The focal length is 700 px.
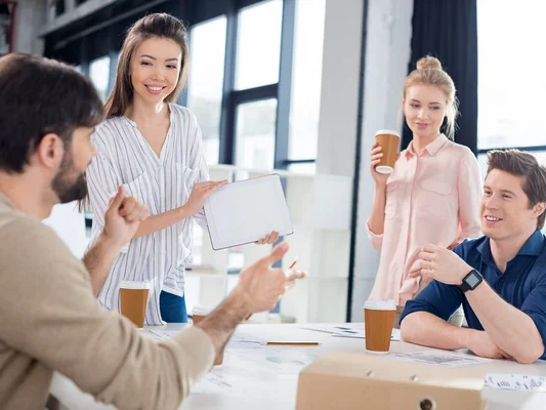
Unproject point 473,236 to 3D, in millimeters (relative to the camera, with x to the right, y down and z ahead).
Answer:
(820, 128, 2853)

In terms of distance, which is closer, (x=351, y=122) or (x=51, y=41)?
(x=351, y=122)

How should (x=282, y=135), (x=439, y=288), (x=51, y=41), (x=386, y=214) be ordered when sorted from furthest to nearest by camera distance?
1. (x=51, y=41)
2. (x=282, y=135)
3. (x=386, y=214)
4. (x=439, y=288)

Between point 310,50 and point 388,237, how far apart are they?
3188 millimetres

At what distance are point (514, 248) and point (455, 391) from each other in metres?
1.14

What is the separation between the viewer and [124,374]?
3.22ft

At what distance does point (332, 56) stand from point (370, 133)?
66 centimetres

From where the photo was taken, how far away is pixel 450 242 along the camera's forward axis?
2.87m

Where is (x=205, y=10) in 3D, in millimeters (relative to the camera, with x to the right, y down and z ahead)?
(-662, -1902, 6848)

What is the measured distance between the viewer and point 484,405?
44.9 inches

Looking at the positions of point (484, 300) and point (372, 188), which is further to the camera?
point (372, 188)

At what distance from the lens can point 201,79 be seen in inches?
282

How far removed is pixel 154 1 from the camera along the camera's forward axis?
7.32m

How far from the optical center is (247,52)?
21.4 feet

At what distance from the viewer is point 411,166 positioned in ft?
9.86

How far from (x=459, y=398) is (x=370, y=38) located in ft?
12.9

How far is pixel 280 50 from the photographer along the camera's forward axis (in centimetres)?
596

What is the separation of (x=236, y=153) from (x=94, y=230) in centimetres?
456

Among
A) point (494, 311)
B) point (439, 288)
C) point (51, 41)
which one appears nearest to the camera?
point (494, 311)

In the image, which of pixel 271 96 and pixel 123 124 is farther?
pixel 271 96

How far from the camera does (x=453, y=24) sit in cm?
431

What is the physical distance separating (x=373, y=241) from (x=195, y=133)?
1.16 metres

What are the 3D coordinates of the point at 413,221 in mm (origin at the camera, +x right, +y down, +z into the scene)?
(595, 72, 2964)
